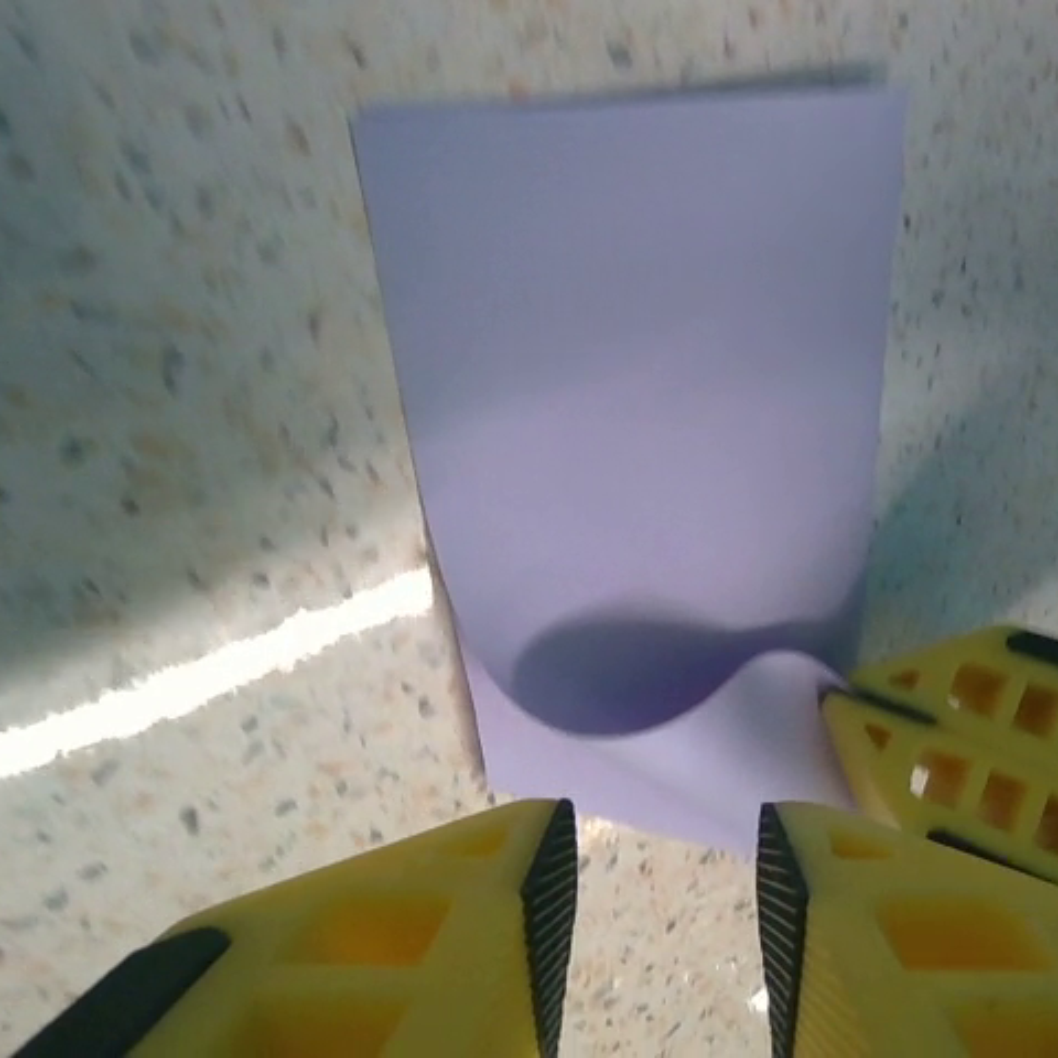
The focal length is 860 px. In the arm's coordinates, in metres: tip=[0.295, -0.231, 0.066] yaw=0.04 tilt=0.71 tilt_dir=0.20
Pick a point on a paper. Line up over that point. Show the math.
Paper: pixel (633, 397)
Where the gripper would land: (436, 647)
Error right in the image ~ 0.038 m
Error up in the image ~ 0.034 m
Image right, in the arm's axes = (cos(yaw), sin(yaw)) = (cos(0.04), sin(0.04)) = (0.999, 0.040)
Image up, in the arm's axes = (-sin(yaw), cos(yaw)) = (-0.040, 0.999)
Move = error right * image right + error up * image up = 0.038 * (0.999, 0.040) + 0.034 * (-0.040, 0.999) = (0.037, 0.035) m
New position = tip + move = (0.295, -0.231) + (0.037, 0.035) = (0.332, -0.196) m
Length of the move = sqrt(0.037**2 + 0.035**2) = 0.051 m
Lined up before moving (within 0.02 m)? 0.051 >= 0.02, so no
